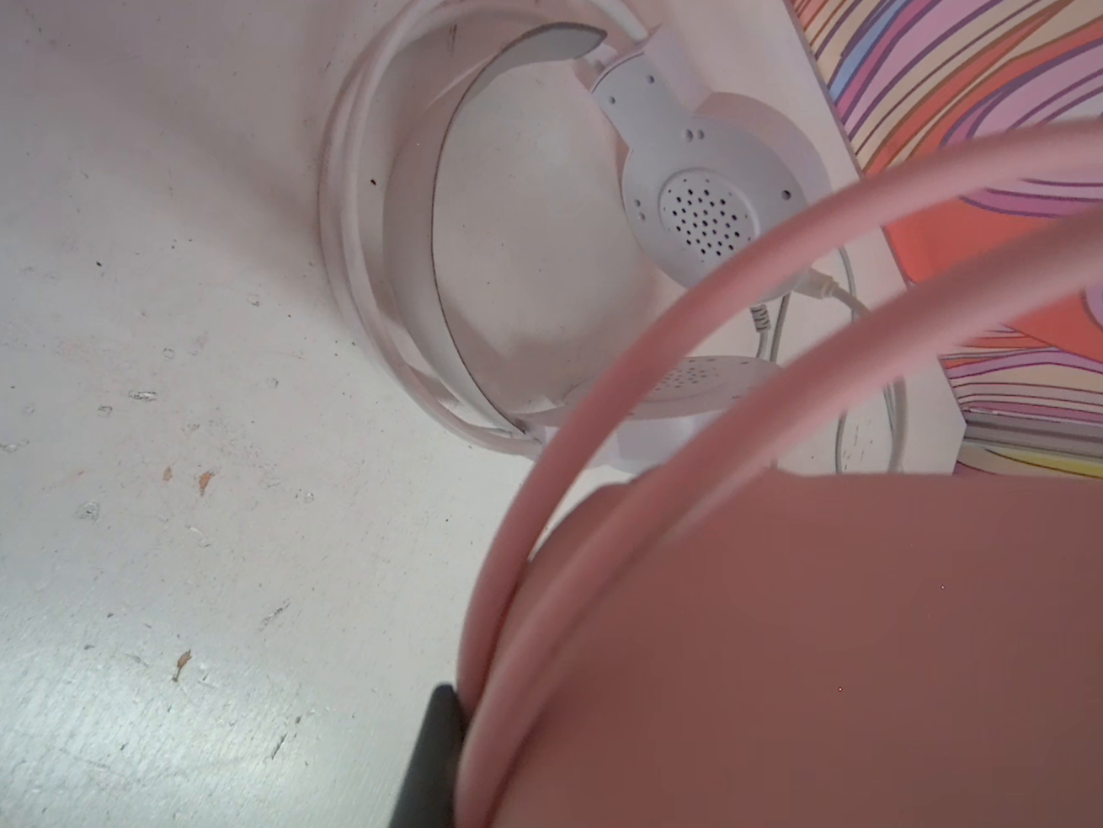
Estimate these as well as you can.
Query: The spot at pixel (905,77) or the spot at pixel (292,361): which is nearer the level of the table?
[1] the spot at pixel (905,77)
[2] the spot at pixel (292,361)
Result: [2]
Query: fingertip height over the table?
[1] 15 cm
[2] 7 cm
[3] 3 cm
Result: [1]
